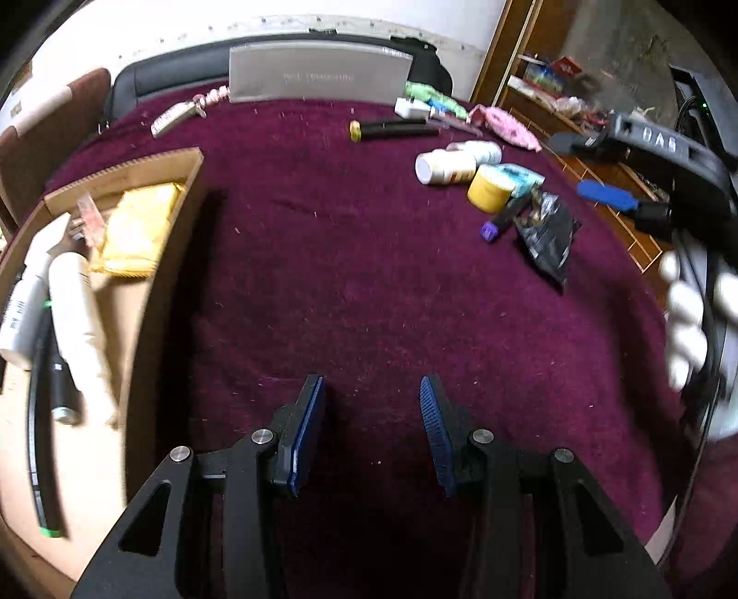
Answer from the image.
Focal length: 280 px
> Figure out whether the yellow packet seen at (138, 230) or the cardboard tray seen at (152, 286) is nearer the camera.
cardboard tray
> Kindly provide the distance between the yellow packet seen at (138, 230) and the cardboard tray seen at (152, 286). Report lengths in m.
0.061
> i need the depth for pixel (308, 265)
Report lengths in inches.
6.6
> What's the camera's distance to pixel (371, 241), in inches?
7.5
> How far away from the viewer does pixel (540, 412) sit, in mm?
142
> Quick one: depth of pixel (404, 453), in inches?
4.7
